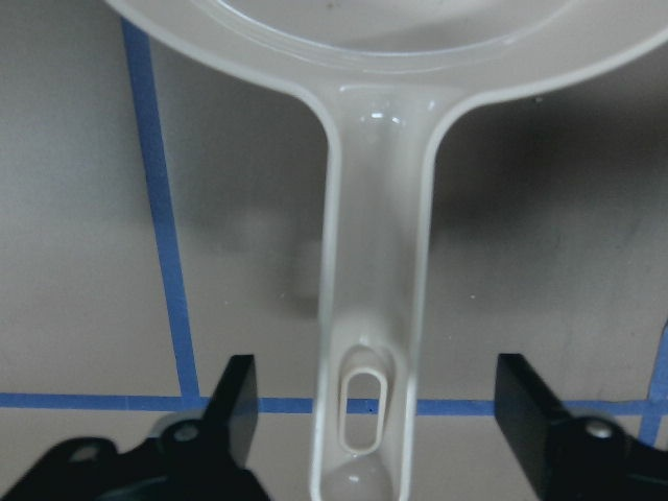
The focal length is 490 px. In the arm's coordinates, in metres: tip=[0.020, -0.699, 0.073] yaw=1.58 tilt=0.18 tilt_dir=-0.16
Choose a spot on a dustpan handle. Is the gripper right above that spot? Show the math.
Dustpan handle: at (373, 312)
Going straight down, the gripper lands at: (377, 368)
Offset right in the image ≈ -0.002 m
Offset up in the image ≈ 0.024 m
Image right, in the arm's axes = (cos(yaw), sin(yaw)) = (cos(1.58), sin(1.58)) = (-0.009, 1.000)
Image up, in the arm's axes = (-sin(yaw), cos(yaw)) = (-1.000, -0.009)
Move = offset right × image right + offset up × image up = -0.002 × (-0.009, 1.000) + 0.024 × (-1.000, -0.009) = (-0.024, -0.002) m
Target = tip + move = (0.020, -0.699) + (-0.024, -0.002) = (-0.004, -0.701) m
Distance to move = √((-0.024)² + (-0.002)²) = 0.024 m
Lined up (within 0.02 m)? 0.024 ≥ 0.02, so no
